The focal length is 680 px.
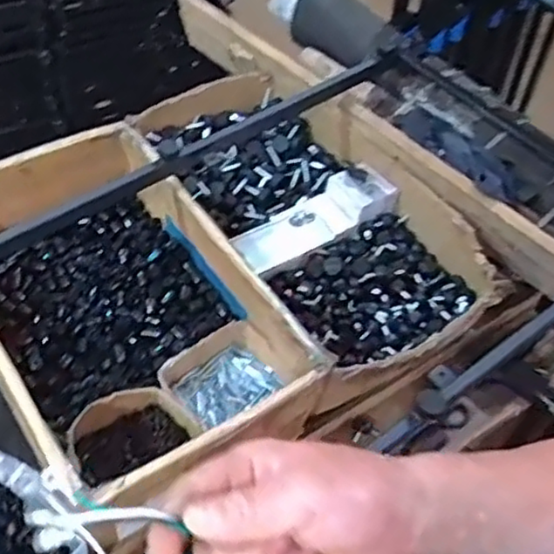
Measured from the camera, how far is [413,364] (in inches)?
36.73

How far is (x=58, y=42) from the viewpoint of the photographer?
5.406ft

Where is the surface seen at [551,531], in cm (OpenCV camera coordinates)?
(16.6, 15.6, 44.0)

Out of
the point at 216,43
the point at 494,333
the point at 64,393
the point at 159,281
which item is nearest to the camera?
the point at 64,393

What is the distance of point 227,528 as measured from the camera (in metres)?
0.355

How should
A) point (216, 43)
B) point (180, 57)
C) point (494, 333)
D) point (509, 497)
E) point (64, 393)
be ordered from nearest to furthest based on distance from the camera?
point (509, 497) → point (64, 393) → point (494, 333) → point (216, 43) → point (180, 57)

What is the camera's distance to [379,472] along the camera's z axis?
0.388 m

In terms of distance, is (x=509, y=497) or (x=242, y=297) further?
(x=242, y=297)

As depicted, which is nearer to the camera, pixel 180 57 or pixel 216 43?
pixel 216 43

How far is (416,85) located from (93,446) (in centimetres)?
77.9

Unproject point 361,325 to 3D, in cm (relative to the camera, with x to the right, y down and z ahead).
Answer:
(12.2, 7.3, 103.2)

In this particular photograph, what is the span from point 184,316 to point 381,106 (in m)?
0.521

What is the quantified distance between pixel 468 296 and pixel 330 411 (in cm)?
26.7

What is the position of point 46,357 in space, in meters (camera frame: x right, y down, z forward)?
(-0.327, 0.115, 0.929)

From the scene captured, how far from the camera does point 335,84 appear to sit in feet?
3.854

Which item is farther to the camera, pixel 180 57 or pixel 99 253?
pixel 180 57

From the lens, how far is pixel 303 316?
102.5 centimetres

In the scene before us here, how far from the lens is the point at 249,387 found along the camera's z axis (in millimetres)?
952

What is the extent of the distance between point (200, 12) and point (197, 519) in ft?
3.734

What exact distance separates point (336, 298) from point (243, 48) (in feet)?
1.749

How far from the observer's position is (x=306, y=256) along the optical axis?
1080 millimetres

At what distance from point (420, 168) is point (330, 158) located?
0.173 meters

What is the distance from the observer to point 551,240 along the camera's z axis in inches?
40.02
